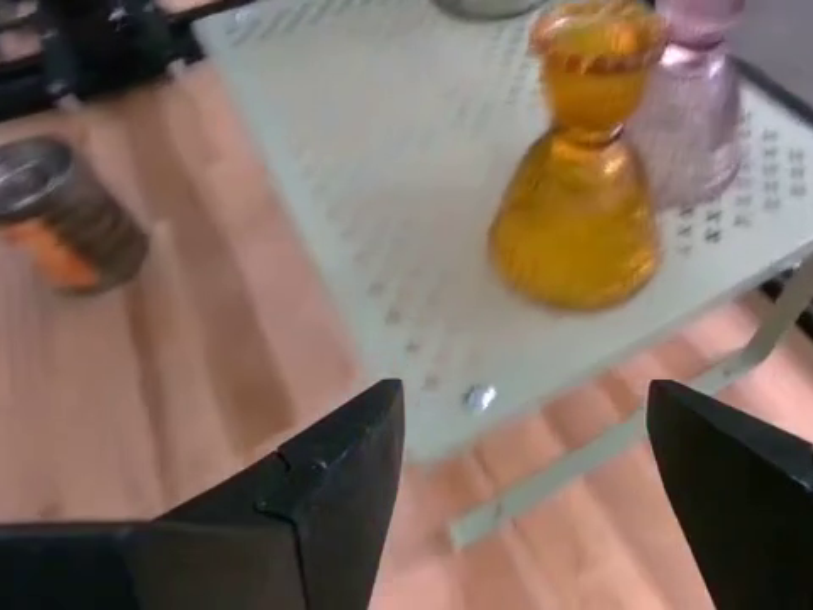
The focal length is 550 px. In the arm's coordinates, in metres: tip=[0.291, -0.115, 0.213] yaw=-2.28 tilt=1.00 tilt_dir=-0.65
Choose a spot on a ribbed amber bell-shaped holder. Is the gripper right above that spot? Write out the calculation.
Ribbed amber bell-shaped holder: pixel (573, 236)
Spot straight below the gripper: (542, 597)
Gap right in the picture: about 0.016 m
Gap up in the picture: about 0.083 m
Picture right, in the arm's axes = (cos(yaw), sin(yaw)) = (cos(-2.28), sin(-2.28)) = (-0.651, -0.759)
Picture up, in the arm's axes = (-sin(yaw), cos(yaw)) = (0.759, -0.651)
Move = gap right * picture right + gap up * picture up = 0.016 * (-0.651, -0.759) + 0.083 * (0.759, -0.651) = (0.053, -0.066) m
New position = tip + move = (0.291, -0.115) + (0.053, -0.066) = (0.344, -0.181) m
Length of the move = sqrt(0.053^2 + (-0.066)^2) = 0.085 m
Lined up (within 0.02 m)? 0.085 >= 0.02, so no
